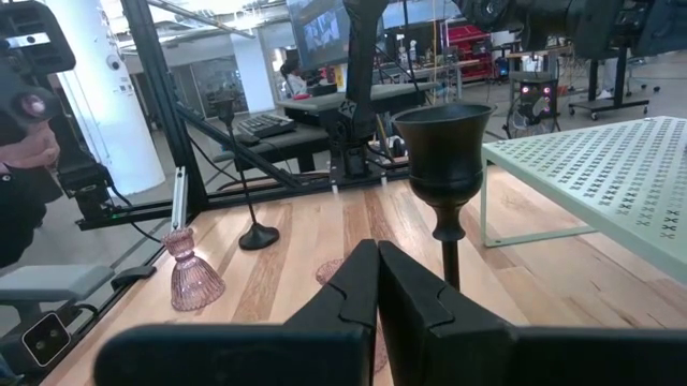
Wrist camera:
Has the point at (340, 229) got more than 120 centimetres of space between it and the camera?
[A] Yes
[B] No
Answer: [B]
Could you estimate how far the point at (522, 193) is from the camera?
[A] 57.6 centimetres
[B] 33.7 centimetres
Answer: [A]
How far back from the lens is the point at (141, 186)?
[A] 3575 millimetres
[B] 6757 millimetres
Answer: [A]
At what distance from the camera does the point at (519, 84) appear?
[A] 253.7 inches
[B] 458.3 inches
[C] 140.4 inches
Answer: [C]
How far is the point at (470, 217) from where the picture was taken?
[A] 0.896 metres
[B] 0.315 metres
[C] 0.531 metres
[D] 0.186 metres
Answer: [C]
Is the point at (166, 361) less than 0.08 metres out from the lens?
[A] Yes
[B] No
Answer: [A]
